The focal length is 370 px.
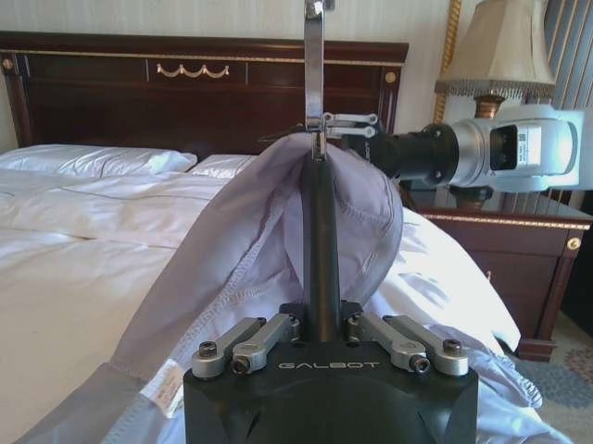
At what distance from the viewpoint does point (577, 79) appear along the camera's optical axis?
60.83 inches

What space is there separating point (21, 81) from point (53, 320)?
183.8cm

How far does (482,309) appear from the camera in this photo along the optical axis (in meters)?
0.704

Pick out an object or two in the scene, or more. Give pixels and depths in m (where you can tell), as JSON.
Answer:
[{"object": "pillow", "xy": [93, 160], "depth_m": 1.542}, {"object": "black headboard", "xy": [195, 88], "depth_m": 1.735}, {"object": "bedside lamp", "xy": [491, 46], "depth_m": 1.292}, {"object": "grey fabric", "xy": [250, 268]}]

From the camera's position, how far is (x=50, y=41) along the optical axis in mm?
1715

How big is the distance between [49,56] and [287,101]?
117.8 centimetres

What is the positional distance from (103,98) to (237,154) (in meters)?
0.719

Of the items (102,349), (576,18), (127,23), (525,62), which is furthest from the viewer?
(127,23)

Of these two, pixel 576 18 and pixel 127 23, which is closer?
pixel 576 18

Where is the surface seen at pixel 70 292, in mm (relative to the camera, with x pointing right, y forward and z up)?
(-378, 602, -110)

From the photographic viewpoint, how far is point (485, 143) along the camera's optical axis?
36.7 centimetres

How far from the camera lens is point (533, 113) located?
35.8cm

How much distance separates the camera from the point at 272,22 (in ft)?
5.453

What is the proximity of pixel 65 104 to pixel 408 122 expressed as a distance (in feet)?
5.590

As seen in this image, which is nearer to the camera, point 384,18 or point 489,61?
point 489,61

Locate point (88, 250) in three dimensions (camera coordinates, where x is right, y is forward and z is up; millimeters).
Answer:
(-436, 752, -49)

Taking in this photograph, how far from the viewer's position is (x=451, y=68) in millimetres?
1434

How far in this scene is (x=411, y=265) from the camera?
0.727m
